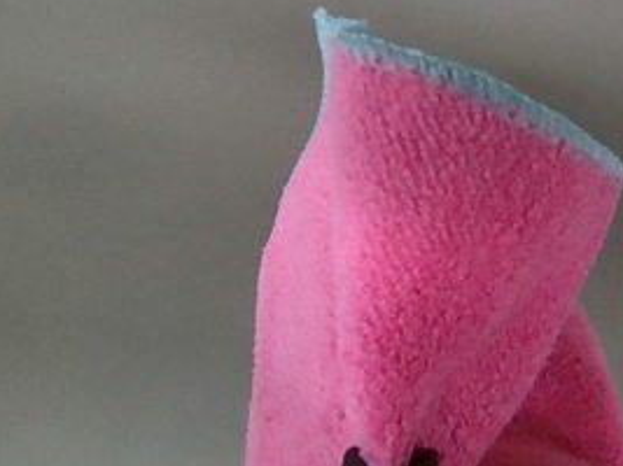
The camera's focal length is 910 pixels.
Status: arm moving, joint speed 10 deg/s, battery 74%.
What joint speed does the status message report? 10 deg/s
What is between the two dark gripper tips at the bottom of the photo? A piece of the pink cloth is between them.
Camera distance of the cloth at pixel 439,292 (centimetres)? Just the number. 16.1
What's the straight distance from pixel 199,252 over to pixel 61,392 (centimetres)? Just the number. 13.5
From the camera's point of view, is pixel 141,36 more than 90 cm away? No.
Pixel 61,392 or pixel 512,136, which one's closer? pixel 512,136
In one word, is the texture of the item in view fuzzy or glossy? Fuzzy
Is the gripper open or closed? It looks mostly closed, with the item held between its fingertips.
